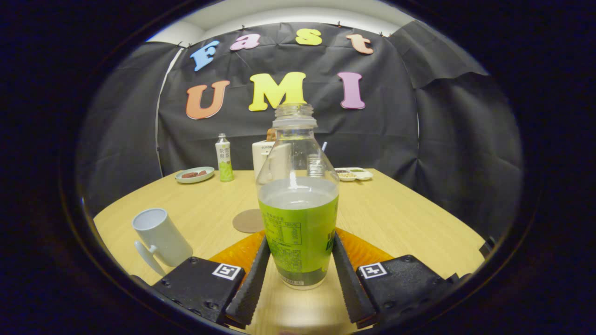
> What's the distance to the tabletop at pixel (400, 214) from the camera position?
0.286 metres.
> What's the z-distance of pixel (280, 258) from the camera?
0.107 metres.
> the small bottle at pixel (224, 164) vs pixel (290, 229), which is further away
The small bottle at pixel (224, 164).
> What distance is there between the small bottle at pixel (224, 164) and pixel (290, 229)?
0.532 metres.
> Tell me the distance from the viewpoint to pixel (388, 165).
0.783 metres.
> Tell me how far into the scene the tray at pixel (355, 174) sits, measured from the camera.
0.566 metres.
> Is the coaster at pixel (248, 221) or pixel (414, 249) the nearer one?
Pixel (414, 249).
